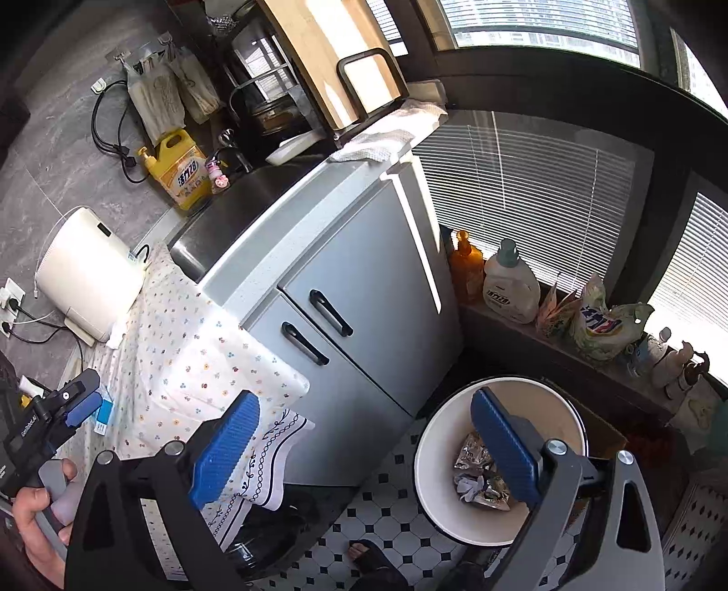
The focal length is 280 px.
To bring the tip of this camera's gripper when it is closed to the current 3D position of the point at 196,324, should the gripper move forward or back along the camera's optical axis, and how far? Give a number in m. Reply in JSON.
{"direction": "forward", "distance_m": 0.156}

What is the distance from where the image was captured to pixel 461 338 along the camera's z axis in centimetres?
93.9

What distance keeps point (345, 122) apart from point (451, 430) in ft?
1.669

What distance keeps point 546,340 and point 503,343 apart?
0.165m

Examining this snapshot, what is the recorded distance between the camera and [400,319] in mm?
596

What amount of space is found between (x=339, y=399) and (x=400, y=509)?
0.652 m

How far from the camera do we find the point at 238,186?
58.9 centimetres

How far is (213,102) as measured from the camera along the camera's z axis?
19.28 inches

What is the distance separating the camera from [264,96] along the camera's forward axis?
0.519 meters

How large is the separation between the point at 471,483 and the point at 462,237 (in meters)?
0.548

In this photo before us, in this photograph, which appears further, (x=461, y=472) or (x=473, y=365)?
(x=473, y=365)

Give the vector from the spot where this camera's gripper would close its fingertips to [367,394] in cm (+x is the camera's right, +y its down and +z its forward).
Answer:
(0.7, 15.5, 50.2)

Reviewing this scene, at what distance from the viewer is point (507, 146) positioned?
42.9cm

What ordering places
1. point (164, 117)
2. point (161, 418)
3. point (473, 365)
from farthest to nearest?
point (473, 365) → point (164, 117) → point (161, 418)

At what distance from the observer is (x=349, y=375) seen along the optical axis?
546 millimetres

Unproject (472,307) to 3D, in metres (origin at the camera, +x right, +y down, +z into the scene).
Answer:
(0.313, -0.013, 0.771)

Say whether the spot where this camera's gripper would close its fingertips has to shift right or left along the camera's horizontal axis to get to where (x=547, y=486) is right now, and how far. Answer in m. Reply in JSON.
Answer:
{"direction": "right", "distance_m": 0.047}

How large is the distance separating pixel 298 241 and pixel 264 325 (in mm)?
122

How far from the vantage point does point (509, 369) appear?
0.880 meters

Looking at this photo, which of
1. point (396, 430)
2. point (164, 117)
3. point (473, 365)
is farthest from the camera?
point (473, 365)

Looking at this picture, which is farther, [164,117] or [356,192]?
[164,117]

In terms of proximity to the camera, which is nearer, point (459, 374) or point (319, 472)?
point (319, 472)

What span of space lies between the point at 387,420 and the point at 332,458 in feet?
0.706

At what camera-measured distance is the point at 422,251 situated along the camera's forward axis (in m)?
0.555

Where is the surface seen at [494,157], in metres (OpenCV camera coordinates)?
(0.271, -0.323, 0.472)

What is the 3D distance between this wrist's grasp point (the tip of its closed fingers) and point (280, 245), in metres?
0.241

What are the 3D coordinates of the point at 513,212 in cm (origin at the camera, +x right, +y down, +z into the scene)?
(34.7, -23.1, 55.2)
